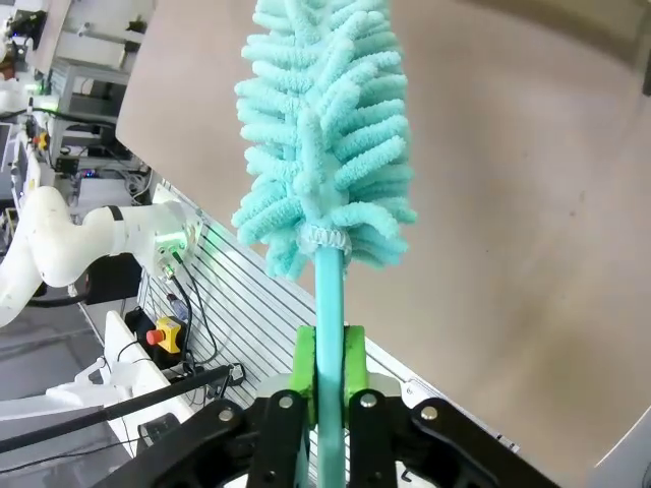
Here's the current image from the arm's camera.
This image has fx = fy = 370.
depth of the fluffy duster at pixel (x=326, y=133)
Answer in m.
0.115

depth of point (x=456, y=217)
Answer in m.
0.401

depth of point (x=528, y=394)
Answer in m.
0.368

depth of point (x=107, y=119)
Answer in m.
1.836

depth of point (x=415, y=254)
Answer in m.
0.433

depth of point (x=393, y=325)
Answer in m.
0.459

